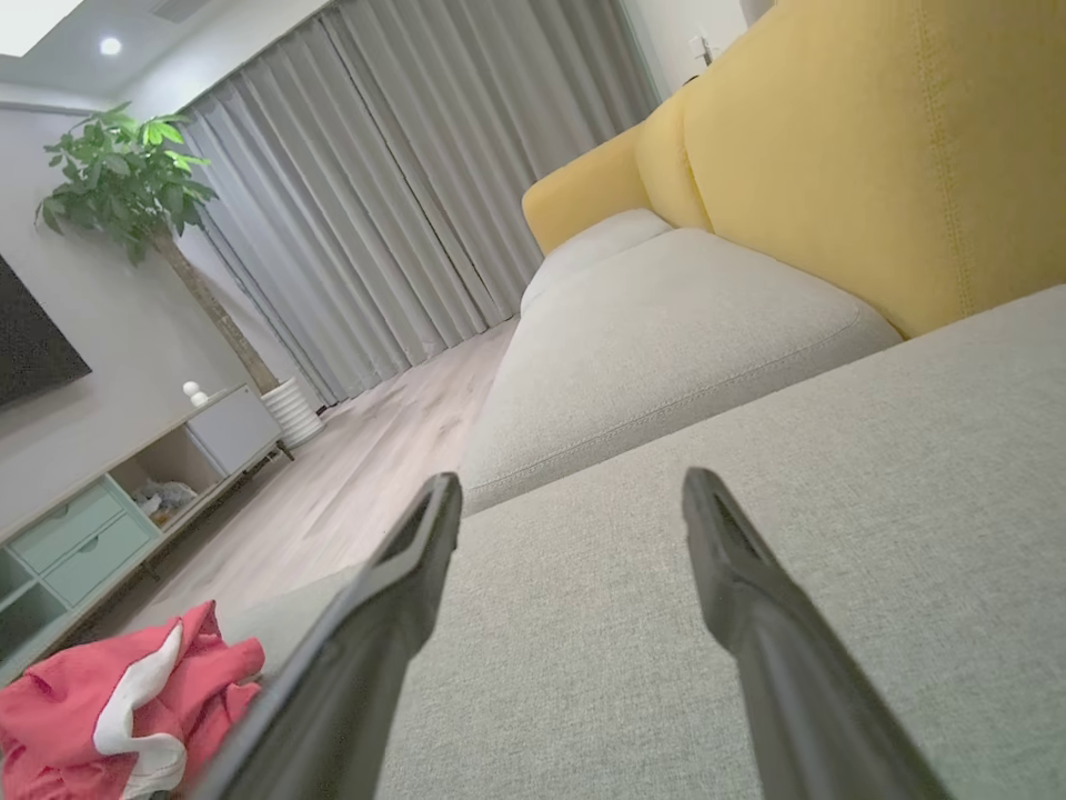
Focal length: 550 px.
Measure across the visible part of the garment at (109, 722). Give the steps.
Real size ~ 16.6 cm
Edge pixels: (6, 757), (255, 673)
Size in pixels = sqrt((255 - 6)**2 + (757 - 673)**2) = 263 px
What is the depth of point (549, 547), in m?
0.377
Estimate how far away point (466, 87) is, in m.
3.214
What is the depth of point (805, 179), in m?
0.708
